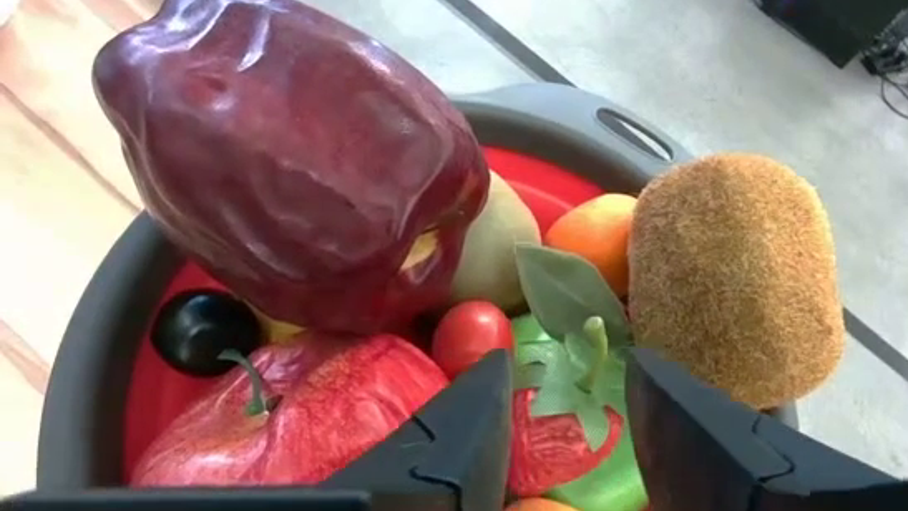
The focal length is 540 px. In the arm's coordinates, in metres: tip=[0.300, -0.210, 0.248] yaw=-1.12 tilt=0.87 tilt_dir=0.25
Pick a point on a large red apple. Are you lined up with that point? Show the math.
Large red apple: at (344, 389)
Spot straight below the gripper: (539, 419)
Gap right in the picture ≈ -0.046 m
Gap up in the picture ≈ -0.002 m
Picture right, in the arm's axes = (cos(yaw), sin(yaw)) = (cos(-1.12), sin(-1.12)) = (0.436, -0.900)
Picture up, in the arm's axes = (-sin(yaw), cos(yaw)) = (0.900, 0.436)
Move = gap right × picture right + gap up × picture up = -0.046 × (0.436, -0.900) + (-0.002) × (0.900, 0.436) = (-0.022, 0.041) m
Target = tip + move = (0.300, -0.210) + (-0.022, 0.041) = (0.278, -0.169) m
Distance to move = √((-0.022)² + 0.041²) = 0.047 m
Lined up (within 0.02 m)? 0.047 ≥ 0.02, so no
